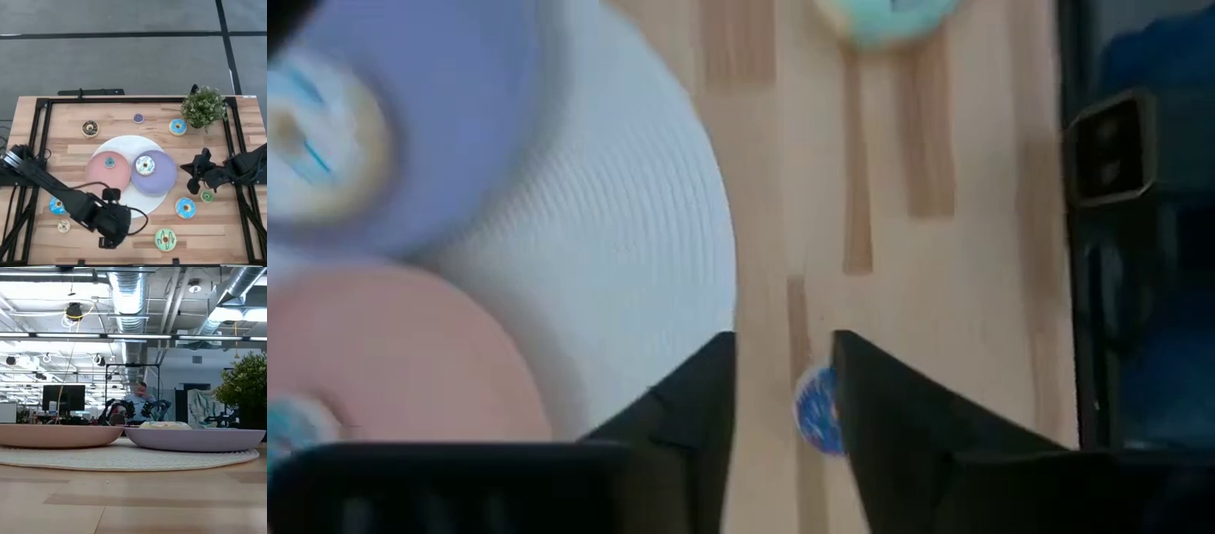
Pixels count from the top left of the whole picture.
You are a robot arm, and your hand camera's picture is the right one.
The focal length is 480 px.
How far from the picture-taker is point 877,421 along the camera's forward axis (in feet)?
0.257

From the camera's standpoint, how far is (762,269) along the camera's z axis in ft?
0.810

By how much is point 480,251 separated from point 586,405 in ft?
0.324

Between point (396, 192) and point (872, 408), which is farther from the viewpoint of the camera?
point (396, 192)

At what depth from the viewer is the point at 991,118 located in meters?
0.241

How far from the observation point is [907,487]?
0.224 ft

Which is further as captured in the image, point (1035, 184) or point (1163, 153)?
point (1035, 184)

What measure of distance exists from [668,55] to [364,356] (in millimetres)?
225

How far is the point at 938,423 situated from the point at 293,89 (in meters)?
0.307

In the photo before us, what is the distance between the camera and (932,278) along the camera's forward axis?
0.796 ft

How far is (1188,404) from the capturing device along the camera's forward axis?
23.1 cm

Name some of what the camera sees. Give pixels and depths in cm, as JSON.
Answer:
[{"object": "small blue donut", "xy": [816, 411], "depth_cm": 23.3}]

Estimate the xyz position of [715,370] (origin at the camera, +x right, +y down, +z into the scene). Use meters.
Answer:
(-0.005, 0.017, 0.083)

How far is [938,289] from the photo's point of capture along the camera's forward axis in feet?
0.795

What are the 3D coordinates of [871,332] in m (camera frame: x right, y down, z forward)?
(0.064, 0.030, 0.244)

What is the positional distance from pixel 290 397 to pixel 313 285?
0.056 m

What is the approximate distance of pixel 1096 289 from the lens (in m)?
0.235

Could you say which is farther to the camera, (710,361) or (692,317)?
(692,317)
